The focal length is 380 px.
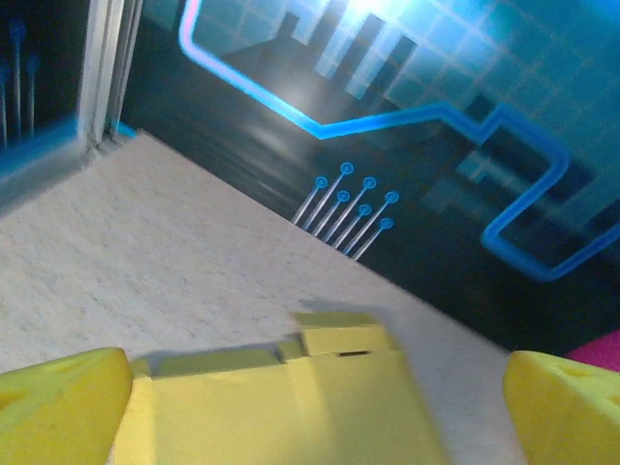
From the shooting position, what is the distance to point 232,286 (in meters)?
0.439

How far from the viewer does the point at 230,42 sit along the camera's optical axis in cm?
45.2

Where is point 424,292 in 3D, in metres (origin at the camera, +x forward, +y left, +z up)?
(0.596, -0.182, -0.095)

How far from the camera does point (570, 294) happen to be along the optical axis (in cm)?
53.7

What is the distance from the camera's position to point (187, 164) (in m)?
0.537

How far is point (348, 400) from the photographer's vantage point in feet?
1.344

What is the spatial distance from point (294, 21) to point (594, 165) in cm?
38.2

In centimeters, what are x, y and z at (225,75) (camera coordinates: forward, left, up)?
(47.7, 10.8, 19.9)

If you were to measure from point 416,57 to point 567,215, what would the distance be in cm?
27.7

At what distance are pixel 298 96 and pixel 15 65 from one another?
303 mm

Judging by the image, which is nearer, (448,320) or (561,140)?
(561,140)

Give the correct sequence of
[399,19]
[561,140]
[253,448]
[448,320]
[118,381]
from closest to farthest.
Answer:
1. [118,381]
2. [253,448]
3. [399,19]
4. [561,140]
5. [448,320]

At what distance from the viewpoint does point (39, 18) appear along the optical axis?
0.382 m

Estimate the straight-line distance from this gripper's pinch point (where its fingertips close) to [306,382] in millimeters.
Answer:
331

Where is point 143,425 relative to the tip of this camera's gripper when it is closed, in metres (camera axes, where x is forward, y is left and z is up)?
(0.208, 0.135, -0.122)

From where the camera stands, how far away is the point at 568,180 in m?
0.449

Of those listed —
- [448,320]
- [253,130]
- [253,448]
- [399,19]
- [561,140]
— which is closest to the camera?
[253,448]

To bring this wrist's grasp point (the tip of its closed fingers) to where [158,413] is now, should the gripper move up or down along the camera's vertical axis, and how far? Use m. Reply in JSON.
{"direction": "down", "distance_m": 0.118}

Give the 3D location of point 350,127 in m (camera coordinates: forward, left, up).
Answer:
(0.477, -0.051, 0.132)

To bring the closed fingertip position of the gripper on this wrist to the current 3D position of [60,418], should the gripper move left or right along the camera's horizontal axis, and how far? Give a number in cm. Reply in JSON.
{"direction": "left", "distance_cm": 4.8}

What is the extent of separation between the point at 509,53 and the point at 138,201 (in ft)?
1.461

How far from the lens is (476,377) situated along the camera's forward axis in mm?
542

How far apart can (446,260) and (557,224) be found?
149 mm

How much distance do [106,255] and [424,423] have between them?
1.326ft

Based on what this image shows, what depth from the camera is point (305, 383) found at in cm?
39.8

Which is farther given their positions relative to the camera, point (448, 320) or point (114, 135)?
point (448, 320)

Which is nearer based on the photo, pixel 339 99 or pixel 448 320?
pixel 339 99
